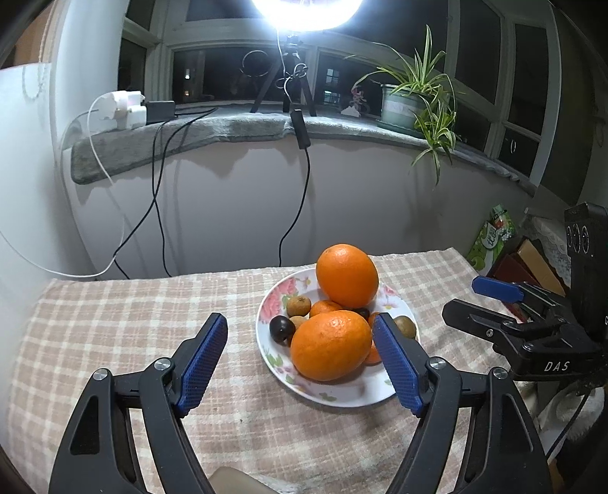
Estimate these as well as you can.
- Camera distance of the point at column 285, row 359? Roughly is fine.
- 8 inches.
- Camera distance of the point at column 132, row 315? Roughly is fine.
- 9 inches.
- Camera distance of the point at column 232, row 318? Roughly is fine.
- 10 inches.
